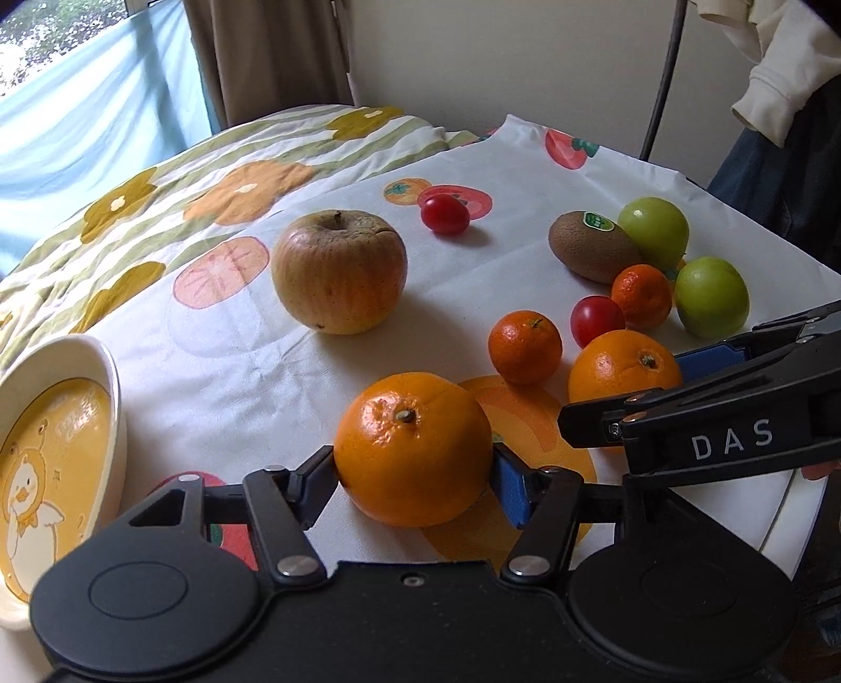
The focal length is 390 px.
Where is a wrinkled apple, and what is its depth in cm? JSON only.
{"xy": [339, 270], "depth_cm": 17.6}
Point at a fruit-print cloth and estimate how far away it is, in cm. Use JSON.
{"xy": [221, 357], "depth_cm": 21.4}
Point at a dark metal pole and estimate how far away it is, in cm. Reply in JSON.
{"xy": [663, 84], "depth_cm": 37.8}
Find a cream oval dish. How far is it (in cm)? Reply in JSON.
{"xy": [113, 389], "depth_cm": 16.1}
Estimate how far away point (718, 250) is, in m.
0.221
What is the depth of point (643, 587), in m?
0.049
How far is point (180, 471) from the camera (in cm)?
17.1
